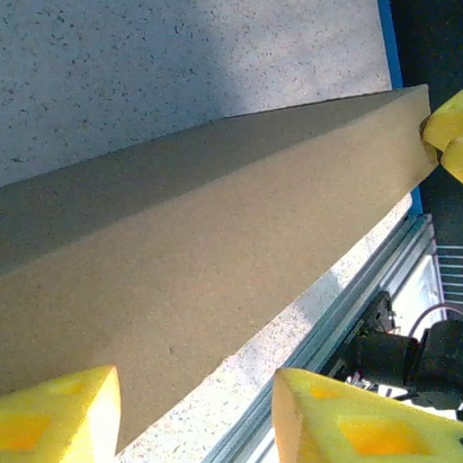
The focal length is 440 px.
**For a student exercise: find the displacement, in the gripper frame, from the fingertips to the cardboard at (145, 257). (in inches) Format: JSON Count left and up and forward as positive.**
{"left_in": 0.5, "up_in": 0.6, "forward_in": 1.1}

